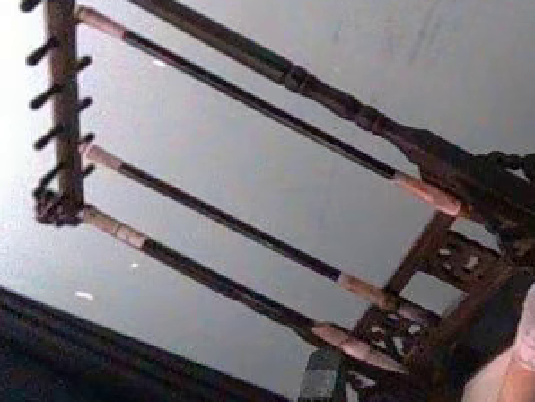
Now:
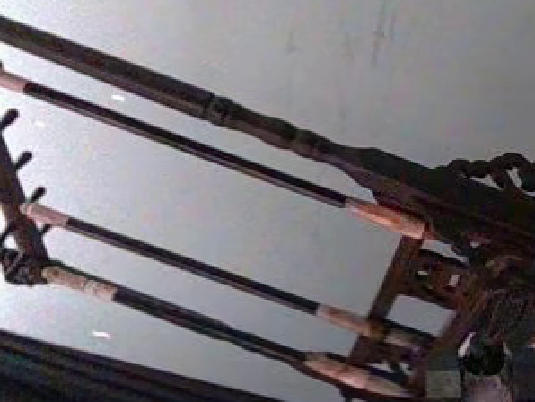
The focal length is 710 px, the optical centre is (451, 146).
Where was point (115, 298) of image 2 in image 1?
[144, 247]
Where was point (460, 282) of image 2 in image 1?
[478, 265]
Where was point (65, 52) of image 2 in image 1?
[164, 8]
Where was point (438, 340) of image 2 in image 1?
[444, 318]
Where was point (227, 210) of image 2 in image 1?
[240, 185]
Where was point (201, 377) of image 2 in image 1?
[176, 351]
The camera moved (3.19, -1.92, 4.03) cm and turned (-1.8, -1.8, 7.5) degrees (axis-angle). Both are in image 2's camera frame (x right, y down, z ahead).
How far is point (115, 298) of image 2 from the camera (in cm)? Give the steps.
Same point in image 1: (144, 247)
Lens distortion: small
Without the rotation = (144, 247) rotated by (1.8, 1.8, -7.5) degrees = (185, 260)
Shift in x = 185 − 115 = 70 px
Pixels from centre = 185 − 451 = -266 px
Depth = (focal length × move right − pixels from centre × move ahead) / shift = (710 × 3.19 − (-266) × 4.03) / 70 = (2264.9 − (-1071.98)) / 70 = 3336.88 / 70 = 47.7 cm
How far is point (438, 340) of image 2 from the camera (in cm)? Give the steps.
Same point in image 1: (444, 318)
Lens distortion: small
Without the rotation = (444, 318) rotated by (1.8, 1.8, -7.5) degrees = (487, 293)
Shift in x = 487 − 438 = 49 px
Pixels from centre = 487 − 451 = 36 px
Depth = (focal length × move right − pixels from centre × move ahead) / shift = (710 × 3.19 − 36 × 4.03) / 49 = (2264.9 − 145.08) / 49 = 2119.82 / 49 = 43.3 cm
